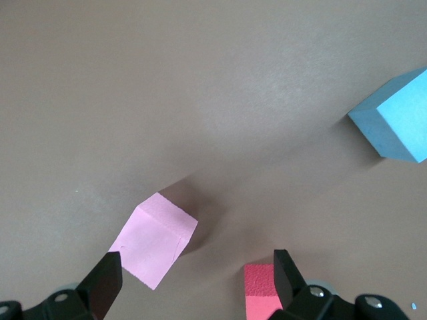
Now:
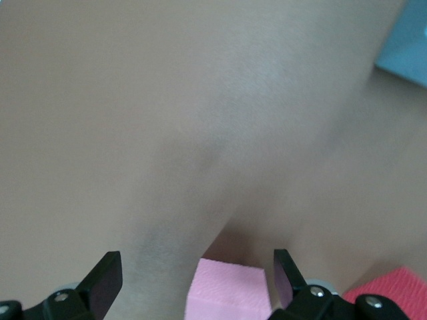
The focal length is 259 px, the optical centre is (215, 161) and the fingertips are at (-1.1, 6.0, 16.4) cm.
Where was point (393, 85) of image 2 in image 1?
[352, 134]
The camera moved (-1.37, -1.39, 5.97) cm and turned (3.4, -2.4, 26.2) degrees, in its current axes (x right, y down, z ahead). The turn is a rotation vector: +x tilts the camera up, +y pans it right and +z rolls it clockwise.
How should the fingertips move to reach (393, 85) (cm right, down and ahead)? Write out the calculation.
Match in image 1: (352, 134)
Lens distortion: small
With the camera's turn undone = (352, 134) rotated by (-3.4, 2.4, -26.2) degrees = (341, 88)
Disparity in x = 341 − 393 = -52 px
Pixels from centre = 341 − 215 = 126 px
Depth = (focal length × move right − pixels from centre × move ahead) / disparity = (259 × (-1.37) − 126 × 5.97) / (-52) = (-354.83 − 752.22) / (-52) = -1107.05 / (-52) = 21.3 cm
Right of the camera ≈ 14.8 cm
Down from the camera ≈ -6.3 cm
Offset = (right, down, depth) − fingertips = (14.8, -6.3, 21.3) − (-1.1, 6.0, 16.4) = (15.9, -12.3, 4.9) cm
If I closed now, would that point be between the fingertips? no
